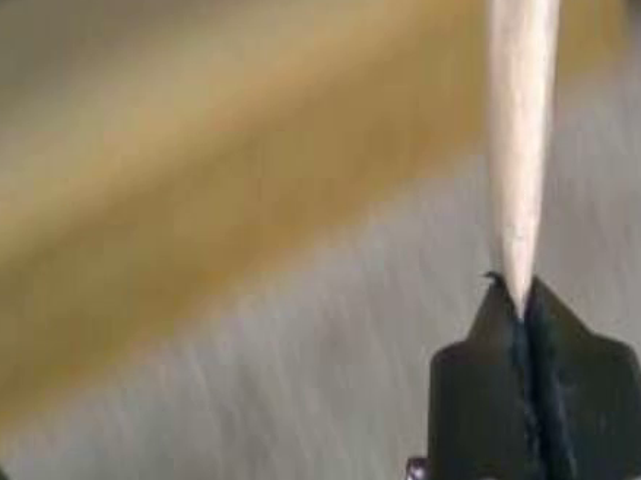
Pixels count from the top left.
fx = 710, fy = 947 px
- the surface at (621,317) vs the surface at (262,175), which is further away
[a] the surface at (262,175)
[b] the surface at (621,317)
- [a]
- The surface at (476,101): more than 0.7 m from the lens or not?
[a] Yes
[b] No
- [b]
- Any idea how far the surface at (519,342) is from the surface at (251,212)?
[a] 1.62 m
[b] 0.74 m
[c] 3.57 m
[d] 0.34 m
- [d]
